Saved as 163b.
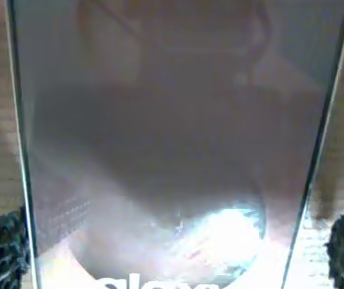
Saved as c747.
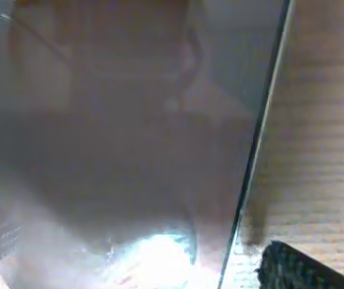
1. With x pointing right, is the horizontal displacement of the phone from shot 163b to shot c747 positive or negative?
negative
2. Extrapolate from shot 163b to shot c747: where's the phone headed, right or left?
left
